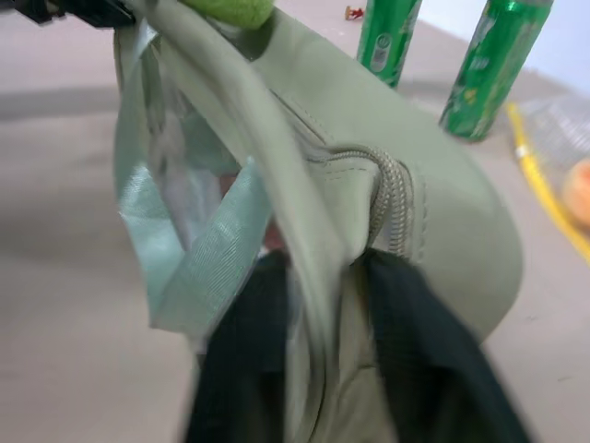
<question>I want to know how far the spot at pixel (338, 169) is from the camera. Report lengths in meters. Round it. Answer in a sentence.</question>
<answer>Relative to the camera, the spot at pixel (338, 169) sits at a depth of 0.11 m.</answer>
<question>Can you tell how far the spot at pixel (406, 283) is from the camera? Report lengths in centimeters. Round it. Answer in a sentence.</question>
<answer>Looking through the camera, the spot at pixel (406, 283) is about 8 cm away.</answer>
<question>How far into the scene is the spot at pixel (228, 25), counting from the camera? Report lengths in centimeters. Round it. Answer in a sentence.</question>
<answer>The estimated depth of the spot at pixel (228, 25) from the camera is 16 cm.</answer>
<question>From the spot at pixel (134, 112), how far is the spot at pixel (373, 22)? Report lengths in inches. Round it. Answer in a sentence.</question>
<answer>The Euclidean distance from the spot at pixel (134, 112) to the spot at pixel (373, 22) measures 12 in.</answer>
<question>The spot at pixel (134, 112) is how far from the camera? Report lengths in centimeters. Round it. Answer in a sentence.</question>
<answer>The distance from the camera to the spot at pixel (134, 112) is 19 cm.</answer>
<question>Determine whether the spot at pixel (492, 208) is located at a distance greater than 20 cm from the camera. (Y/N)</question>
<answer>N</answer>
